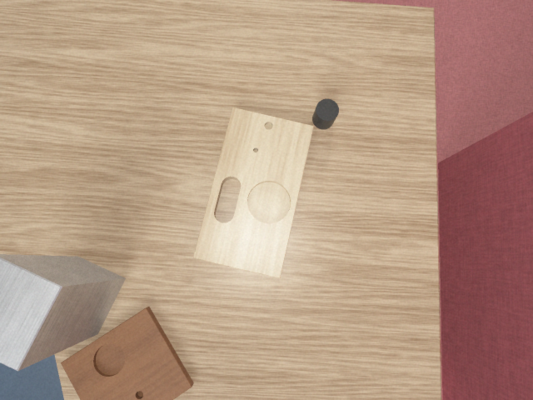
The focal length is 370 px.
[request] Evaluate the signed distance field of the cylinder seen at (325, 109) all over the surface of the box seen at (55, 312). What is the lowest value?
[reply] approx. 9.8 inches
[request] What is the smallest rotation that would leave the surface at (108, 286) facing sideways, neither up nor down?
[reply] approx. 0 deg
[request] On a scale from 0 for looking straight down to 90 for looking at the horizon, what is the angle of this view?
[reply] approx. 10 deg
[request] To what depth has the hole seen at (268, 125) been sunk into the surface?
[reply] approx. 0.2 inches
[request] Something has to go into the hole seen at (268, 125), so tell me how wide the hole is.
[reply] approx. 0.3 inches
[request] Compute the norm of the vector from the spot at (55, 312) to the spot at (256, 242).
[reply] approx. 6.9 inches
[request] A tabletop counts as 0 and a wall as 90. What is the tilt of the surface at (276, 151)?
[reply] approx. 0 deg
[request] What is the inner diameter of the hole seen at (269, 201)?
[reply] approx. 1.7 inches
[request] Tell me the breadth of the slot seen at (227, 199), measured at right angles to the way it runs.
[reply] approx. 0.8 inches
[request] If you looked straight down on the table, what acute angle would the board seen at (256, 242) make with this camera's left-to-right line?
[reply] approx. 77 deg
